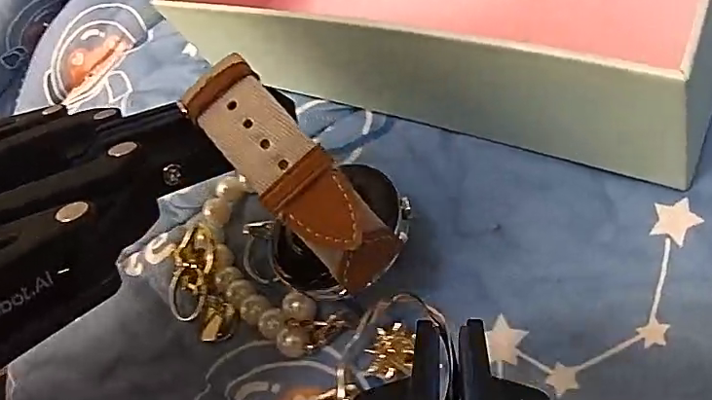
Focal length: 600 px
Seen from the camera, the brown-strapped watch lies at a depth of 5 inches.
